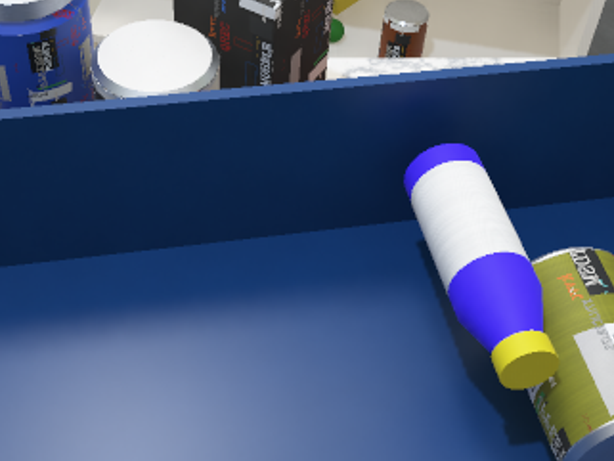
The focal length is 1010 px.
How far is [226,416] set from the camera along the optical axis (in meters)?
0.548

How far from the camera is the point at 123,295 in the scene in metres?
0.599

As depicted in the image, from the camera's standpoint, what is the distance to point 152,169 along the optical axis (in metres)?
0.573

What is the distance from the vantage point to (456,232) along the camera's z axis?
534 mm

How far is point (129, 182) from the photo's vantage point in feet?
1.894

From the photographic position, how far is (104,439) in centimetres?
53.3

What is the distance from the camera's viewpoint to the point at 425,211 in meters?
0.559

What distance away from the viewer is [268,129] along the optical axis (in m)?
0.569
